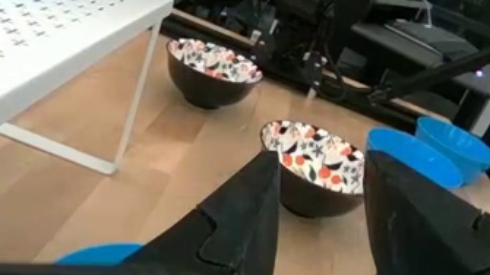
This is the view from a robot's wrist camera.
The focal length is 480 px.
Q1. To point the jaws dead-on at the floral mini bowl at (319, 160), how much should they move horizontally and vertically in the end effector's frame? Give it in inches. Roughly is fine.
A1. 2 inches to the right / 7 inches down.

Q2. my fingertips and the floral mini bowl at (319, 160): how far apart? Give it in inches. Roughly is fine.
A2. 16 inches.

